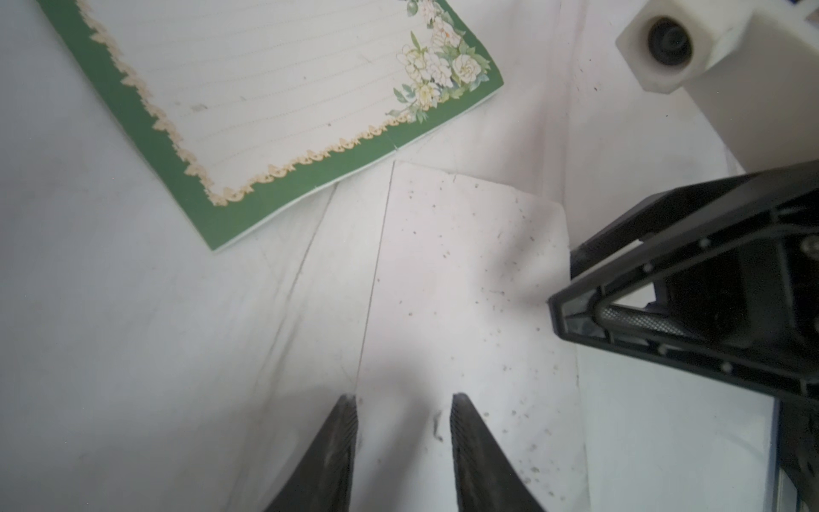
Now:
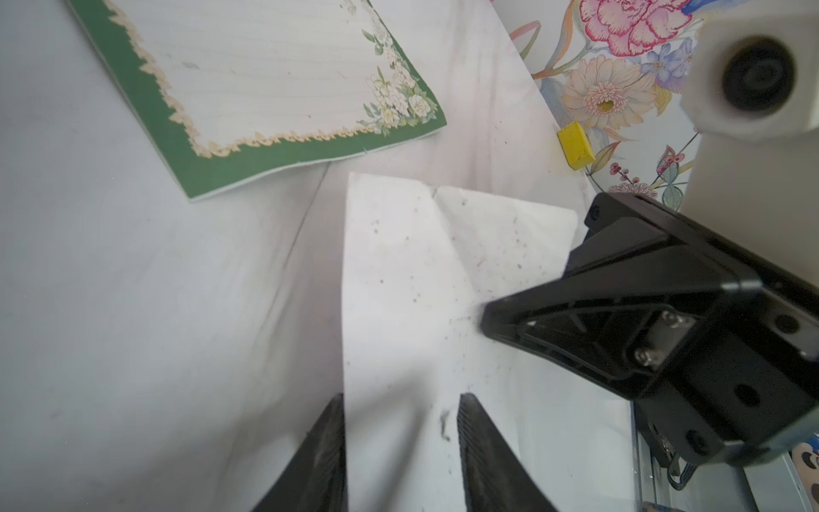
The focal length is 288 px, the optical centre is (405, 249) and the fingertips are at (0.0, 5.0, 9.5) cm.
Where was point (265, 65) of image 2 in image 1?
[279, 78]
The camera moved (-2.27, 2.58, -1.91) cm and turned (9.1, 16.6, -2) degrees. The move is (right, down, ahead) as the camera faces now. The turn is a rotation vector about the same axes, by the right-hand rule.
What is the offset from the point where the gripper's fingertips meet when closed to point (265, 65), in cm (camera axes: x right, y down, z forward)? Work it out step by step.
In image 1: (279, 78)
Lens distortion: small
Corrected for the turn = (279, 78) rotated by (-9.1, -16.6, 2) degrees = (186, 105)
Parallax in x = 186 - 265 = -79 px
Pixels from centre = 186 - 405 = -219 px
Depth = (focal length * move right - pixels from centre * move ahead) / parallax = (288 * (-2.27) - (-219) * (-1.91)) / (-79) = (-653.76 - 418.29) / (-79) = -1072.05 / (-79) = 13.6 cm
Right of the camera: about -6.6 cm
Down from the camera: about -8.2 cm
From the fingertips = (right, down, depth) - fingertips = (-6.6, -8.2, 13.6) - (0.0, 5.0, 9.5) = (-6.6, -13.2, 4.1) cm
If I closed now, would that point be between the fingertips? no
